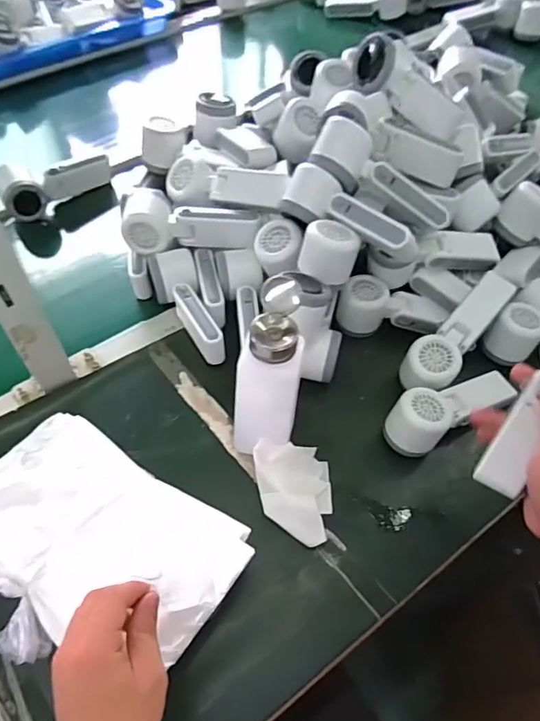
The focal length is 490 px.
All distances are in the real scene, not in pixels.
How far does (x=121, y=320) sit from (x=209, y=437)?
235 millimetres

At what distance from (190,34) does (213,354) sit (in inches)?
37.48

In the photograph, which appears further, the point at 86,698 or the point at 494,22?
the point at 494,22

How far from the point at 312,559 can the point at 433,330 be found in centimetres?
30.9

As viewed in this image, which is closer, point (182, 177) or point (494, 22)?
point (182, 177)

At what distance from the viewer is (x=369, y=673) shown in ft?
3.065

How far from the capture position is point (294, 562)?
439mm

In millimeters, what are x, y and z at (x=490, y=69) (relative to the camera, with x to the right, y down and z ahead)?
(326, -406, 845)

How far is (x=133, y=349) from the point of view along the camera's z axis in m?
0.604

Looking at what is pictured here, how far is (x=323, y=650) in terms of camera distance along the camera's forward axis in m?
0.384

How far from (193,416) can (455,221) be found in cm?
40.7

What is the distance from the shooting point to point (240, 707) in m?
0.354

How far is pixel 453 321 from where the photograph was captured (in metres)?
0.588

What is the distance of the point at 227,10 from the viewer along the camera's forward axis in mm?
1231

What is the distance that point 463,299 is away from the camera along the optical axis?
60.3cm

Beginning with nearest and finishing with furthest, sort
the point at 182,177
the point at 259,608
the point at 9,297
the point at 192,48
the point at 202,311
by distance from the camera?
1. the point at 259,608
2. the point at 9,297
3. the point at 202,311
4. the point at 182,177
5. the point at 192,48

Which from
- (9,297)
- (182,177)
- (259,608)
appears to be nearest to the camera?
(259,608)

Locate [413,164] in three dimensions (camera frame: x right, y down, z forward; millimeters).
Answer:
(167, -214, 642)

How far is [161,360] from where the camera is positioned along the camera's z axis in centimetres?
59.3

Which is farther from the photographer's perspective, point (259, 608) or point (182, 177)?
point (182, 177)

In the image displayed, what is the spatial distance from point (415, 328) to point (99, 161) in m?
0.530

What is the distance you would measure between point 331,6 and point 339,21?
3.6cm

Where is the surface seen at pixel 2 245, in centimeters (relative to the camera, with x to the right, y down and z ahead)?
(-22.1, -8.6, 43.4)
